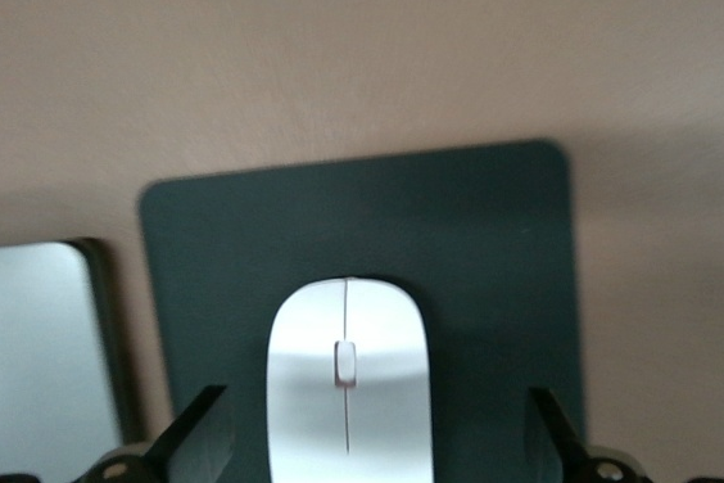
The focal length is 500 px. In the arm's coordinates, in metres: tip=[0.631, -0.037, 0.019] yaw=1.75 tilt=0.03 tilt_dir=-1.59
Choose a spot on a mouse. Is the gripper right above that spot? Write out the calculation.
Mouse: pixel (347, 397)
Spot straight below the gripper: (378, 414)
Gap right in the image ≈ -0.010 m
Gap up in the image ≈ 0.006 m
Image right, in the arm's axes = (cos(yaw), sin(yaw)) = (cos(1.75), sin(1.75)) = (-0.178, 0.984)
Image up, in the arm's axes = (-sin(yaw), cos(yaw)) = (-0.984, -0.178)
Move = gap right * image right + gap up * image up = -0.010 * (-0.178, 0.984) + 0.006 * (-0.984, -0.178) = (-0.004, -0.011) m
Goal = tip + move = (0.631, -0.037) + (-0.004, -0.011) = (0.627, -0.048) m
Length of the move = sqrt((-0.004)^2 + (-0.011)^2) = 0.012 m
Lined up (within 0.02 m)? 0.012 < 0.02, so yes
